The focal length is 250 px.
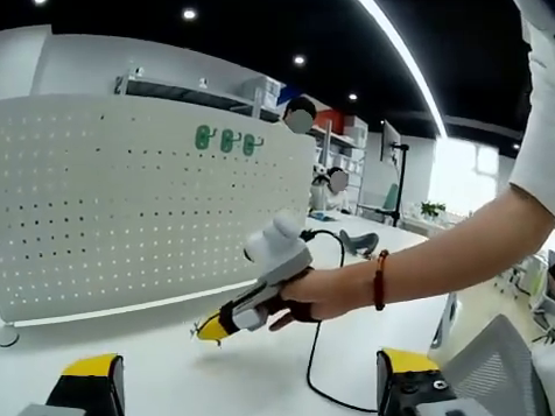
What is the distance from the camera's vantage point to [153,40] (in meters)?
2.190

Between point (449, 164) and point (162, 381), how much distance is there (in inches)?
239.54

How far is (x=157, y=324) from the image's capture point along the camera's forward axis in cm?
34.7

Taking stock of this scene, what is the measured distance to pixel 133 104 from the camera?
0.315 m

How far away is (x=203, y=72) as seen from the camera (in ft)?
9.143

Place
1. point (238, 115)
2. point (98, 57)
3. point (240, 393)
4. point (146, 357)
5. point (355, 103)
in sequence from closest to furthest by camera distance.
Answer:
1. point (240, 393)
2. point (146, 357)
3. point (238, 115)
4. point (98, 57)
5. point (355, 103)

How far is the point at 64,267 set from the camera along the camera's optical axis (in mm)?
271

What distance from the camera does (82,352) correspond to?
0.733 feet

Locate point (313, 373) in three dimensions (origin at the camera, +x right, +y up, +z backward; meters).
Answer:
(0.059, -0.236, -0.298)

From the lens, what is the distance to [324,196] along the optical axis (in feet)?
7.423

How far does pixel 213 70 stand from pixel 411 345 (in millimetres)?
3455

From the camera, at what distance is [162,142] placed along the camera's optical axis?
1.196 ft

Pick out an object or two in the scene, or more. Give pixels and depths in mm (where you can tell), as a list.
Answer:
- white pegboard mounting plate (137,206): 352 mm
- white table (217,404): 216 mm
- black cable (308,374)
- red bracelet (380,280)

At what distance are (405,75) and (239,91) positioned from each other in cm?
259.2

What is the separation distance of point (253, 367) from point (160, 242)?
0.260 m

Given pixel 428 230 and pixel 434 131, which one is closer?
pixel 428 230

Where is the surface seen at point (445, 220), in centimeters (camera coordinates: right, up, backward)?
(263.3, -9.7, -318.5)

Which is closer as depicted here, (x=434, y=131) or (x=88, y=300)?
(x=88, y=300)
